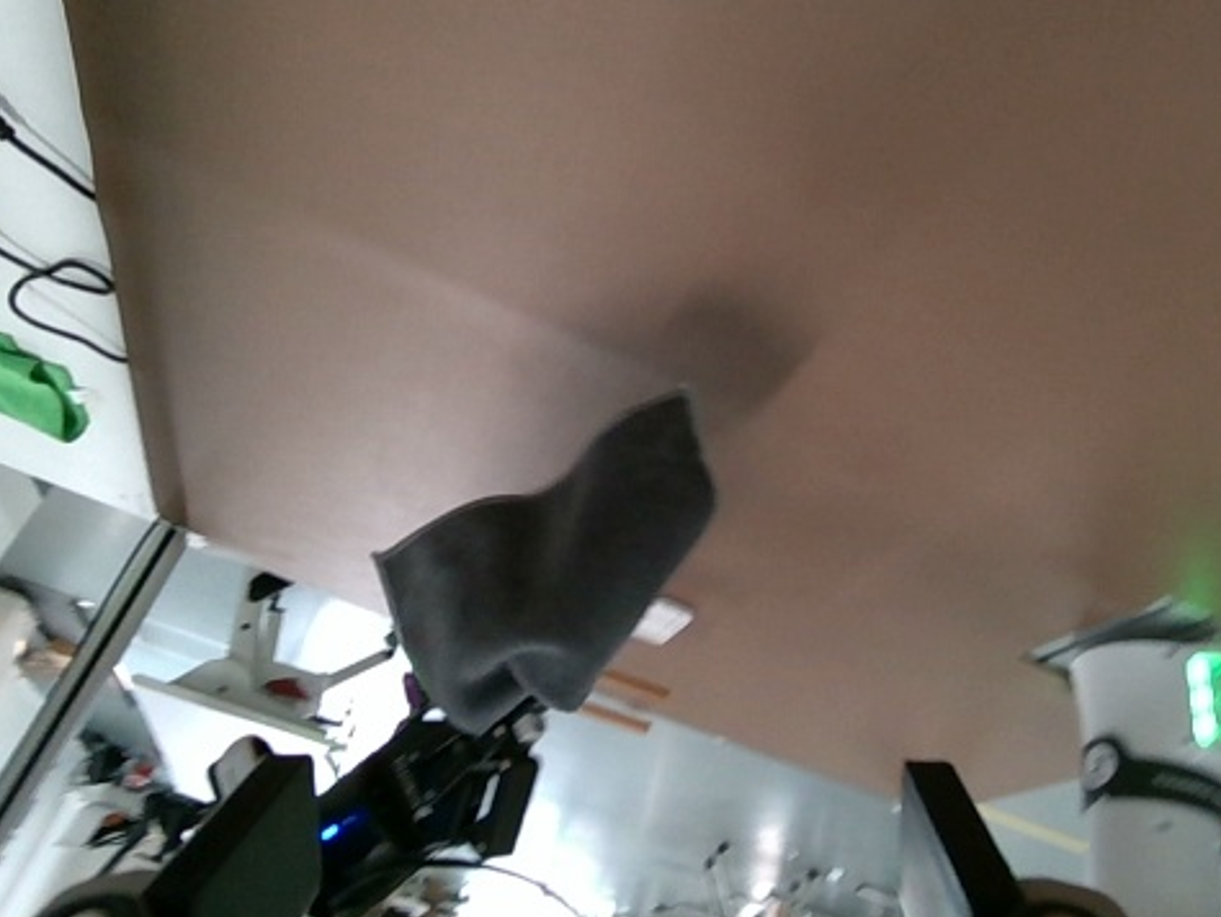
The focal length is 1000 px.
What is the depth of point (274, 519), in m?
1.20
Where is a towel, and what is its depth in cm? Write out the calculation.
Pixel: (513, 593)
Endpoints: (413, 664), (714, 499)
Size in the image = sqrt((714 - 413)**2 + (664 - 499)**2) = 343 px
True size ~ 21.4 cm
Distance from the camera = focal length * true size / size in the image = 1000 * 21.4 / 343 = 62.4 cm
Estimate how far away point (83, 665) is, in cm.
117.2
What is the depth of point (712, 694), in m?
1.32
